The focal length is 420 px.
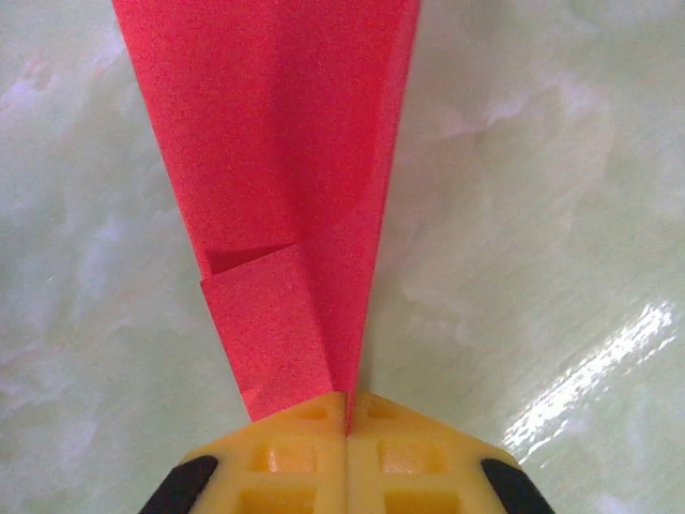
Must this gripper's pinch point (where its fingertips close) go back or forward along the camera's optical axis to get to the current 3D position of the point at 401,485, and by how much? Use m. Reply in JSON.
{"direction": "back", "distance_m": 0.037}

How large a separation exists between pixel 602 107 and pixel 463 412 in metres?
0.081

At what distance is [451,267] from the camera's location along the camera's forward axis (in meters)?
0.102

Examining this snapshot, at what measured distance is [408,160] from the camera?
10.5 cm

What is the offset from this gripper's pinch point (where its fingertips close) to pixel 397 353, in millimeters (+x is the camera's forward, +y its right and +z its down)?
(7, 12, -6)

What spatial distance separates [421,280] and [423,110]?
4.3 cm

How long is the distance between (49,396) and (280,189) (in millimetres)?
83

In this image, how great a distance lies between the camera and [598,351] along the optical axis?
9.7 cm

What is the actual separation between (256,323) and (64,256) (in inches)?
2.26

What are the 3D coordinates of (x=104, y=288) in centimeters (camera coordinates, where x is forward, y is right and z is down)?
(11.1, -6.4, 0.9)

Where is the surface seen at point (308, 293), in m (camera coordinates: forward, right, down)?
(0.104, -0.008, 0.009)

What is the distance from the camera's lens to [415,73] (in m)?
0.107

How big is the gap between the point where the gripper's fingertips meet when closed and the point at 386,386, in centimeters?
1.2

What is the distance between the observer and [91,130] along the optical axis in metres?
0.115

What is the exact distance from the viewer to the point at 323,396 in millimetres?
87

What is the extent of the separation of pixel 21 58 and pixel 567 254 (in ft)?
0.516

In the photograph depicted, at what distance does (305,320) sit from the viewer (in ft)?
0.340

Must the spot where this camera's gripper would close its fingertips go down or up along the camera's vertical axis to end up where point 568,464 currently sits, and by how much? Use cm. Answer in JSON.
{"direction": "down", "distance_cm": 1.8}

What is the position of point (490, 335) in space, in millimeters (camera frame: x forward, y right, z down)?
(100, 35, 19)

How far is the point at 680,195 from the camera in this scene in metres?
0.098

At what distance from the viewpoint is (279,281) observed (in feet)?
0.344

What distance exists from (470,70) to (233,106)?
0.201ft

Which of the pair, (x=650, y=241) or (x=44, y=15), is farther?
(x=44, y=15)
